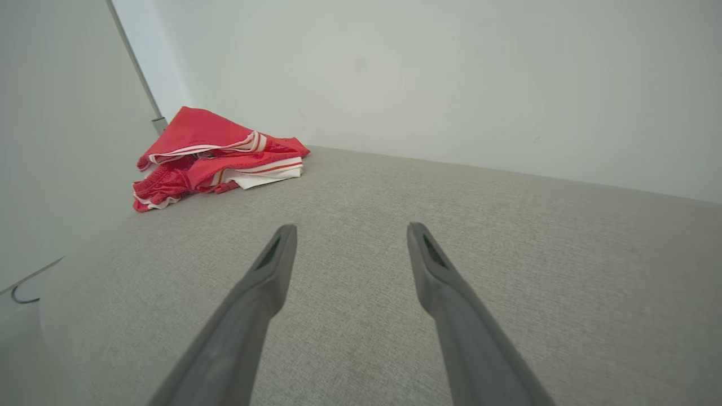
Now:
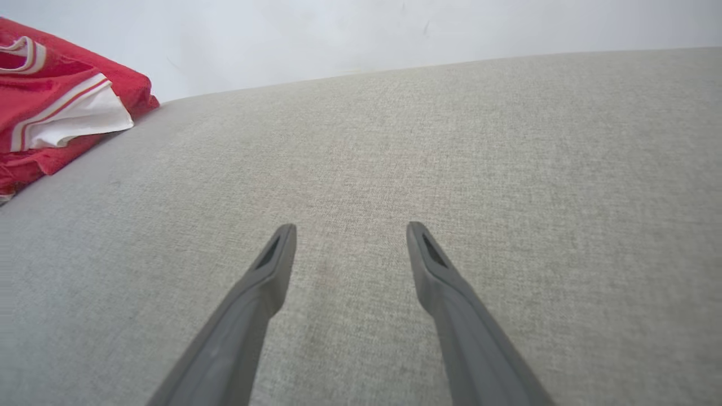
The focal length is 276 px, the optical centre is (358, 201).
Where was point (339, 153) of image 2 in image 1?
[501, 256]
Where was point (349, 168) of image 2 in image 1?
[515, 274]
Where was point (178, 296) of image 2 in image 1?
[390, 346]
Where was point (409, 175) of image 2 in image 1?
[571, 295]
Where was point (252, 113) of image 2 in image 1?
[401, 189]
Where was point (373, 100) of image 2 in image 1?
[514, 208]
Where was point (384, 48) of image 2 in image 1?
[494, 143]
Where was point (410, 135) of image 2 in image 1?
[562, 256]
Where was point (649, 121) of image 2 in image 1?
out of view
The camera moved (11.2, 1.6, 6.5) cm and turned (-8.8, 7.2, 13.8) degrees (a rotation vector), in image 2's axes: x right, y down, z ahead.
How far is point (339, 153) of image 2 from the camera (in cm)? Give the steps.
Same point in image 1: (501, 256)
Lens distortion: small
Without the rotation = (501, 256) rotated by (8.8, -7.2, -13.8) degrees = (462, 182)
Parallax in x = 462 - 339 = 123 px
Pixels from centre = 462 - 358 = 104 px
Depth = (focal length · move right - pixels from centre · move ahead) / parallax = (276 · 11.2 - 104 · 6.5) / 123 = (3091.2 - 676) / 123 = 2415.2 / 123 = 19.6 cm
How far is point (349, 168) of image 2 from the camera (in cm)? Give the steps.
Same point in image 1: (515, 274)
Lens distortion: small
Without the rotation = (515, 274) rotated by (8.8, -7.2, -13.8) degrees = (477, 195)
Parallax in x = 477 - 349 = 128 px
Pixels from centre = 477 - 358 = 119 px
Depth = (focal length · move right - pixels from centre · move ahead) / parallax = (276 · 11.2 - 119 · 6.5) / 128 = (3091.2 - 773.5) / 128 = 2317.7 / 128 = 18.1 cm
